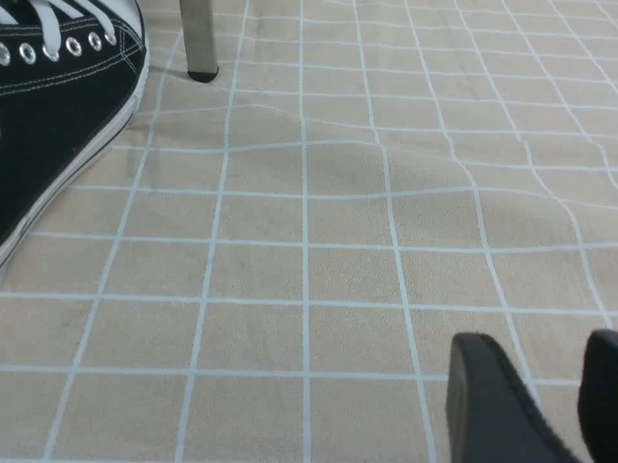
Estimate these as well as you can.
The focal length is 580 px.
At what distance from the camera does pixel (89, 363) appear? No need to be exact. 251 millimetres from the camera.
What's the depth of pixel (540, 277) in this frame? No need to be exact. Somewhere near 307 millimetres.
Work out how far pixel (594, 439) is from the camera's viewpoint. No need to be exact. It's roughly 112 millimetres from the lens.
